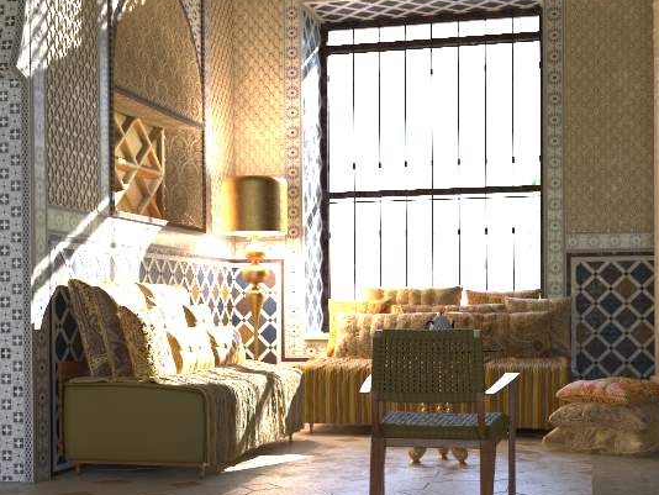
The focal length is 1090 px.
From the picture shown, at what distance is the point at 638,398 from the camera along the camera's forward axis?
982 cm

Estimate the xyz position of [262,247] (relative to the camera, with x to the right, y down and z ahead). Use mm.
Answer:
(-758, 5, 12305)

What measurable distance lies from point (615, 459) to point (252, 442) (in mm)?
3157

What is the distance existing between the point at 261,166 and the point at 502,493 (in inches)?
255

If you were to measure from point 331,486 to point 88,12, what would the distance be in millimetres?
4586

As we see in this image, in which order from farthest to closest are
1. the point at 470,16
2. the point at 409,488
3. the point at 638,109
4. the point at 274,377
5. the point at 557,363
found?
the point at 470,16 > the point at 638,109 > the point at 557,363 > the point at 274,377 > the point at 409,488

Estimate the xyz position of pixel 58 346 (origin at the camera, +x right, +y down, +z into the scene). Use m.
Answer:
(-2.20, 0.80, 8.80)

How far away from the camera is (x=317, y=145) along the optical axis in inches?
545

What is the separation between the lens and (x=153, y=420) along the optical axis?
333 inches

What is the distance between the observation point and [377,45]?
1395cm

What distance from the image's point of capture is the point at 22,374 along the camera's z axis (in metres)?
8.33

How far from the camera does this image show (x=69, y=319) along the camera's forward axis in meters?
9.01

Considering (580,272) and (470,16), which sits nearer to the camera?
(580,272)

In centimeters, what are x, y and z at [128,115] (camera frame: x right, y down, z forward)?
(-200, -131, 1099)

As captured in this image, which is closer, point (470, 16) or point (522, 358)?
point (522, 358)

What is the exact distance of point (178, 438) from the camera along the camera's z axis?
27.6 ft

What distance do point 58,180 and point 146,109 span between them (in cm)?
222

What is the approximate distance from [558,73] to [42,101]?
6.18m

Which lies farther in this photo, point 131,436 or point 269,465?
point 269,465

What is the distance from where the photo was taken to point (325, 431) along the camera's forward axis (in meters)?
11.8

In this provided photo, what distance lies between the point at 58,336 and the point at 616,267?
638cm

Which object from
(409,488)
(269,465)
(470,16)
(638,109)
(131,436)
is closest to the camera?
(409,488)

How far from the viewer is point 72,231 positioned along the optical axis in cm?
909
